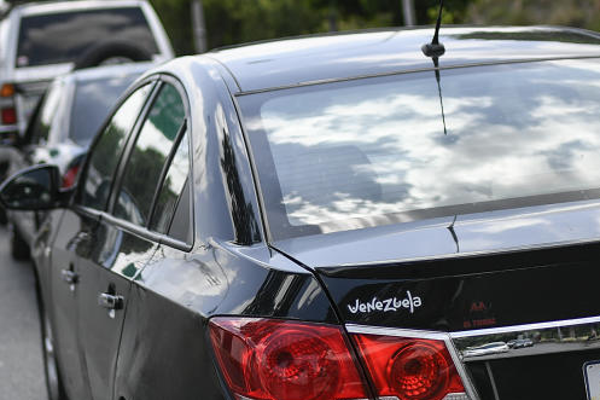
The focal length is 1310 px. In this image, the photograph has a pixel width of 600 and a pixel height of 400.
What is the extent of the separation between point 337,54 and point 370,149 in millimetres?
588

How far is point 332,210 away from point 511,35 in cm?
122

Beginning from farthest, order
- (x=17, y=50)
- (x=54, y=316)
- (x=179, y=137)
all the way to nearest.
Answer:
(x=17, y=50)
(x=54, y=316)
(x=179, y=137)

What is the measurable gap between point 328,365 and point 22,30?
1171cm

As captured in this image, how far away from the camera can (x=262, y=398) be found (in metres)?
2.62

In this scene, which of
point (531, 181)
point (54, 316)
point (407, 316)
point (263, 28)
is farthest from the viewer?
point (263, 28)

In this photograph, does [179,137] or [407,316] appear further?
[179,137]

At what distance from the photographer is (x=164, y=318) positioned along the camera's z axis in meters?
3.10

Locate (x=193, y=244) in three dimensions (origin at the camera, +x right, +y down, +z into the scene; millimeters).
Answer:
(-258, 109, 3169)

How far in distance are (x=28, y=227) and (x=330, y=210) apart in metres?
7.95

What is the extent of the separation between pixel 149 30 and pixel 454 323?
11.7 metres

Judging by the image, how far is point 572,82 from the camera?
3.60m

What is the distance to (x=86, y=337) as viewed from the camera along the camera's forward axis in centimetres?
427

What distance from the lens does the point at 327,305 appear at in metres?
2.61

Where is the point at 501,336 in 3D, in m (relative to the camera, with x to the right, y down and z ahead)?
(0.40, 0.27, 2.59)

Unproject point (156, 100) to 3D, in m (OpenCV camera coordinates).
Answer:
(-0.46, -0.32, 4.18)

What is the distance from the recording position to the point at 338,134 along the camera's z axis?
11.0 feet

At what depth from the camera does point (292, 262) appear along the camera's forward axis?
8.96ft

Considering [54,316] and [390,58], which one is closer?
[390,58]

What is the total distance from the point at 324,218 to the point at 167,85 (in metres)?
1.27

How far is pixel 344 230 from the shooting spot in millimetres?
2901

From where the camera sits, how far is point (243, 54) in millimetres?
3913
